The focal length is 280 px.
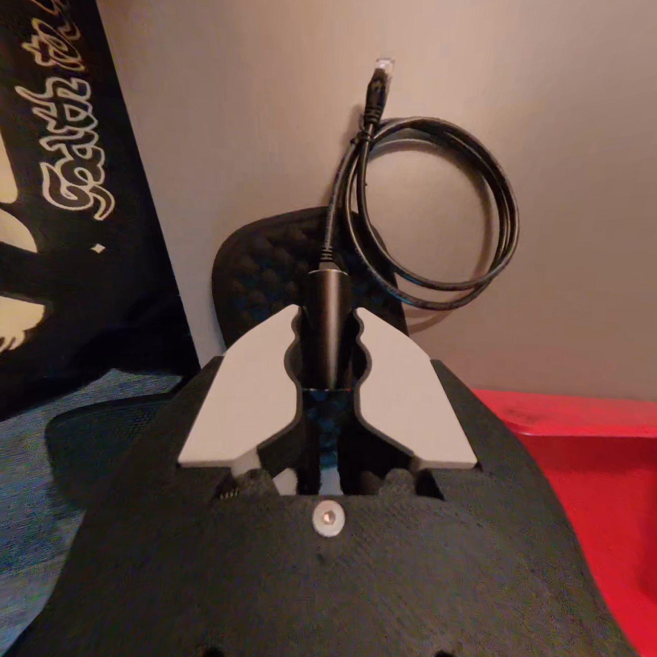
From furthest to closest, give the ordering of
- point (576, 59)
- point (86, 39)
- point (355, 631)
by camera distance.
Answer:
point (576, 59)
point (86, 39)
point (355, 631)

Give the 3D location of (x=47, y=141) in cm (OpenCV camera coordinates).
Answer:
(-17.2, -11.4, 16.9)

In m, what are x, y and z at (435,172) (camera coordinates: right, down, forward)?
(0.080, -0.118, 0.208)

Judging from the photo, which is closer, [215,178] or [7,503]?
[215,178]

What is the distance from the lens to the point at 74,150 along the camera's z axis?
0.18 m

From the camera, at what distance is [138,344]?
0.26 m

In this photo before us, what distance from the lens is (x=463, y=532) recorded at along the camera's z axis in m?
0.05

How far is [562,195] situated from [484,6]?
149 mm

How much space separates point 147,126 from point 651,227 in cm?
40.4

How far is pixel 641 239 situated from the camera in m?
0.24

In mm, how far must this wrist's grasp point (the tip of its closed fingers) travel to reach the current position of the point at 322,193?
103

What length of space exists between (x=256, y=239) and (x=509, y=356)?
0.22 metres

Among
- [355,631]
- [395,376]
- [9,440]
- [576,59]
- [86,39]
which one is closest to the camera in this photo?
[355,631]

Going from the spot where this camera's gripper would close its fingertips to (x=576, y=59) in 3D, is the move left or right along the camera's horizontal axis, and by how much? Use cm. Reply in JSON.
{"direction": "right", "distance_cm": 19.3}

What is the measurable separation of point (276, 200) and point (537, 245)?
21.1 cm

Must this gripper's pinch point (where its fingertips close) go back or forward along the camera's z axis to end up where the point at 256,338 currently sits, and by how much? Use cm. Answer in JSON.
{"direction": "back", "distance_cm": 4.1}

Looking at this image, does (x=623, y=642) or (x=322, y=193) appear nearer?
(x=623, y=642)

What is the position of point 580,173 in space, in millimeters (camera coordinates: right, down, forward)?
(205, -126, 225)

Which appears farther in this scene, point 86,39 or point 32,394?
point 32,394

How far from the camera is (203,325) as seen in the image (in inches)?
7.69

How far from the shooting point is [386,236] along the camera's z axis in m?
0.21

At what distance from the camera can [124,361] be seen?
0.27m

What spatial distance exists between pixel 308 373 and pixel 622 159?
0.32 m

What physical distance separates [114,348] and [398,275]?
0.25 meters

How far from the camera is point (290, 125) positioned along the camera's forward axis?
0.624 ft

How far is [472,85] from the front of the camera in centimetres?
20.5

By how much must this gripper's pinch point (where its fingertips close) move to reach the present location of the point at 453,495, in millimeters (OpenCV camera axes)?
(26, 43, -88)
